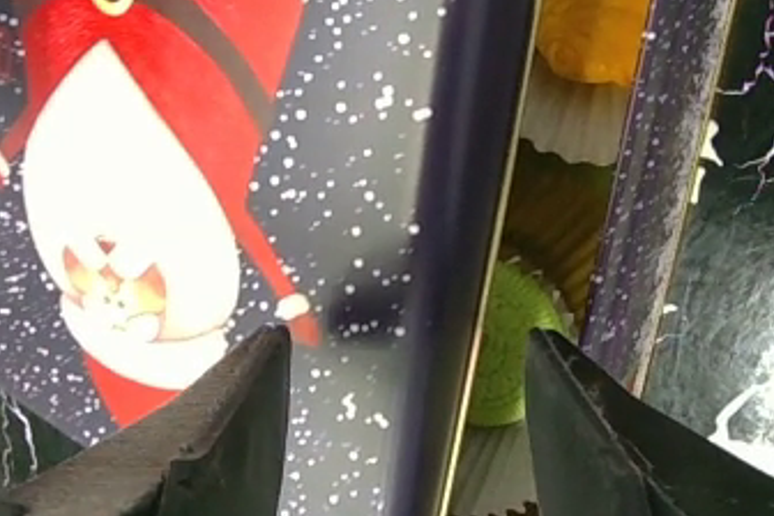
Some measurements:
Input: Does 8.5 cm of forward motion overshoot the dark blue tin at pixel (699, 14), in terms of where the gripper's fingertips end up? Answer yes or no.
Output: yes
Input: Which way must the white paper cup at pixel (563, 123) move to reach the dark blue tin at pixel (699, 14), left or right?
Output: right
Input: If the gripper moves 7.7 cm straight forward, do its fingertips undershoot the position level with the white paper cup at pixel (563, 123)? Answer yes or no.
Output: no
